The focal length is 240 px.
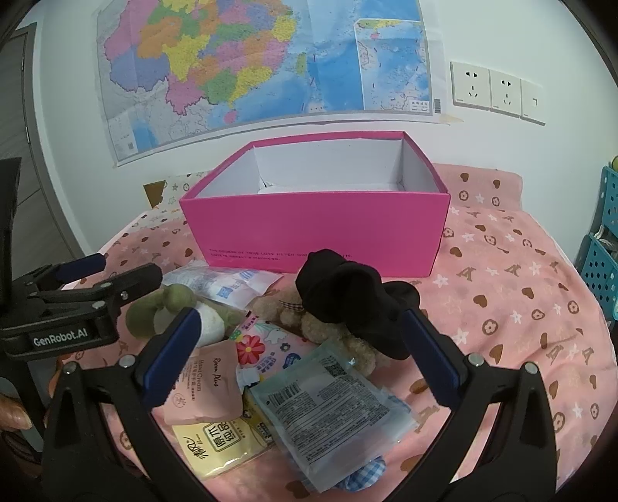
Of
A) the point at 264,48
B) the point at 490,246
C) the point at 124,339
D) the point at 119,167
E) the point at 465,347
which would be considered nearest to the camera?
the point at 465,347

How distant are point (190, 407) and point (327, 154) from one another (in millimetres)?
425

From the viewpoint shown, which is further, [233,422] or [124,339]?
[124,339]

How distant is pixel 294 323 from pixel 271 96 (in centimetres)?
41.8

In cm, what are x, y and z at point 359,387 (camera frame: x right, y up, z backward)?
(3.9, -9.4, -13.0)

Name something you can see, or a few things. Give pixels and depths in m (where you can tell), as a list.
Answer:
- pink box [321,228]: 0.232 m
- clear printed pouch [328,417]
- black fabric [352,297]: 0.141 m
- yellow packet [216,444]
- pink hand cream sachet [209,386]: 0.143 m

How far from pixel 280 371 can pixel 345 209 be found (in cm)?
14.8

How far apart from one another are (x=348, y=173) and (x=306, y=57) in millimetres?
243

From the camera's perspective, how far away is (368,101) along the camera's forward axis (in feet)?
1.204

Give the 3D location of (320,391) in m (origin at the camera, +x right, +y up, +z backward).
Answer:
(0.014, -0.098, -0.134)

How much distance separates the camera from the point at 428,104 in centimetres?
33.6

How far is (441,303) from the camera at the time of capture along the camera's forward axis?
0.678 feet

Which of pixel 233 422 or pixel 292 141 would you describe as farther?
pixel 292 141

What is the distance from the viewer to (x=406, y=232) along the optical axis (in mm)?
213

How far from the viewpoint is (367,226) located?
21.9cm

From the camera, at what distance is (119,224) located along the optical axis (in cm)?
78.6

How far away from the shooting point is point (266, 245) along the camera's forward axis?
0.868 feet

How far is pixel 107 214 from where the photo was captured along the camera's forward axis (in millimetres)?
781
